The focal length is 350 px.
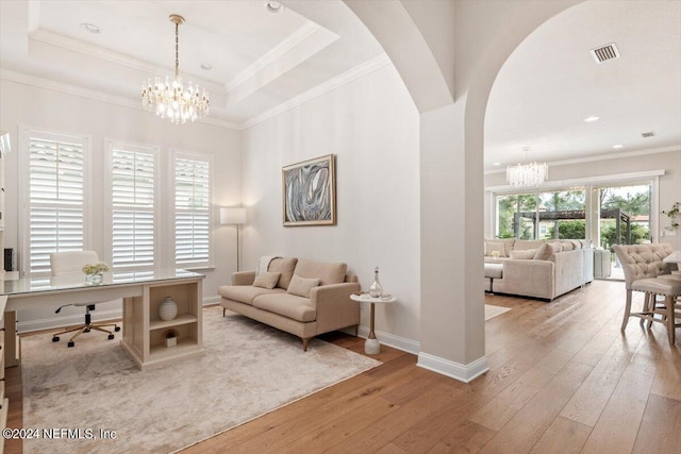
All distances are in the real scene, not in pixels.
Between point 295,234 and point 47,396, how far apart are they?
3.09 m

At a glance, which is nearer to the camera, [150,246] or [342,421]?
[342,421]

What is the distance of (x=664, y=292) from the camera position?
3.69 metres

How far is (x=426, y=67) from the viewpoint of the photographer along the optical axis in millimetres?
2688

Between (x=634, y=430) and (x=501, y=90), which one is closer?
(x=634, y=430)

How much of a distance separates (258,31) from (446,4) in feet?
6.58

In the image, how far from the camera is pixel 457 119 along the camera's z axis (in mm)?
2787

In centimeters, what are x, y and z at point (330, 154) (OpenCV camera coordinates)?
(-13, -91, 437)

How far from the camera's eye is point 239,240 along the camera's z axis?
20.1ft

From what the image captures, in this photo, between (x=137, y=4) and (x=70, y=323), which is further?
(x=70, y=323)

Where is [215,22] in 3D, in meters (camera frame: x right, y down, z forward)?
(-1.28, -2.10, 3.55)

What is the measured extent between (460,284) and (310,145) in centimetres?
286

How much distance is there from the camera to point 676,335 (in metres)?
3.89

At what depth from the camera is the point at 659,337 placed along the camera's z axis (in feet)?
12.4

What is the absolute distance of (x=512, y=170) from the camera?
752 centimetres

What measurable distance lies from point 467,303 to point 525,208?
8.47 meters

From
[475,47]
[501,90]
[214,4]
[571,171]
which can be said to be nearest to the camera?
[475,47]

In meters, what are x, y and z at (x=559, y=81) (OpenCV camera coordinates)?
(2.67, -1.78, 4.23)

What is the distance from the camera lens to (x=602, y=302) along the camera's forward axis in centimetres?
570

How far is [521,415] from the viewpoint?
223cm

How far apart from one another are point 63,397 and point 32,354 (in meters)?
1.32

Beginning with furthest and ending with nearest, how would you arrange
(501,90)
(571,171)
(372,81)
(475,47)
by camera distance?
1. (571,171)
2. (501,90)
3. (372,81)
4. (475,47)

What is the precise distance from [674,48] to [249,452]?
16.5ft
